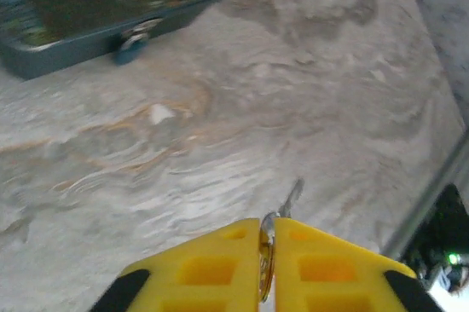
The fingertips would draw level with the key at pixel (289, 199) after a forward move of 0.225 m.
I need to move sideways to line up with the padlock at pixel (130, 48), and the move is 0.109 m left.
Aligning the TCP with the key at pixel (289, 199) requires a shift to the right.
The camera is separated from the padlock at pixel (130, 48) by 0.267 m.
